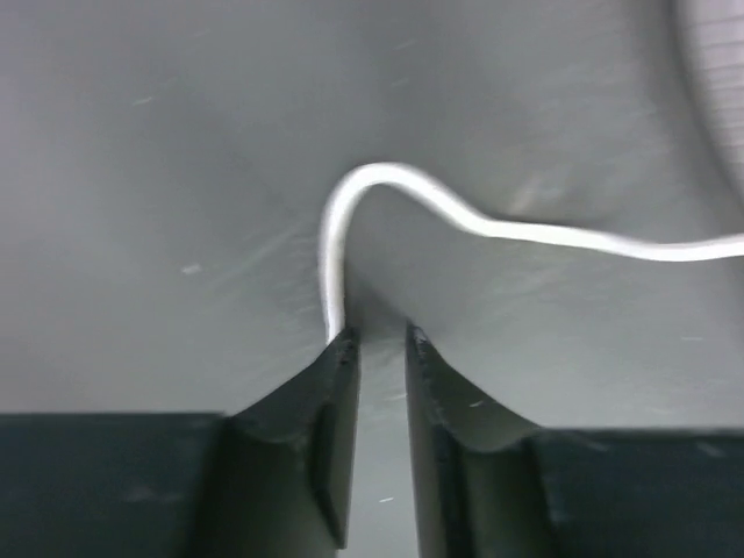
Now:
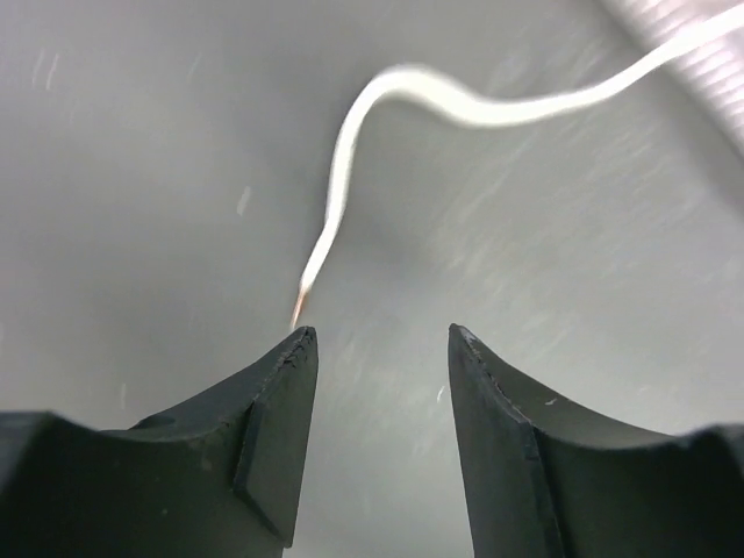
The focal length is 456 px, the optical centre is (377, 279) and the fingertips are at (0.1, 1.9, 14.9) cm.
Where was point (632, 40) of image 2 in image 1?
[730, 181]
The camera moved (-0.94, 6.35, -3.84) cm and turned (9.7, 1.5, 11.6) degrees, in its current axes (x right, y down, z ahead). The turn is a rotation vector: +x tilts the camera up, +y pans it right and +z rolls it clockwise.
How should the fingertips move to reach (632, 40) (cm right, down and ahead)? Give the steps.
In image 1: (730, 181)
Lens distortion: small
Without the rotation = (730, 181) rotated by (-9.7, -1.5, -11.6) degrees = (682, 196)
Disparity in y = 196 - 40 = 156 px
Pixels from centre = 196 - 279 = -83 px
Depth = (focal length * move down - pixels from centre * move ahead) / disparity = (456 * 6.35 - (-83) * (-3.84)) / 156 = (2895.6 - 318.72) / 156 = 2576.88 / 156 = 16.5 cm
Right of the camera ~ 9.4 cm
Down from the camera ~ -8.8 cm
Offset = (right, down, depth) - fingertips = (9.4, -8.8, 16.5) - (0.1, 1.9, 14.9) = (9.3, -10.7, 1.6) cm
Between the fingers? no
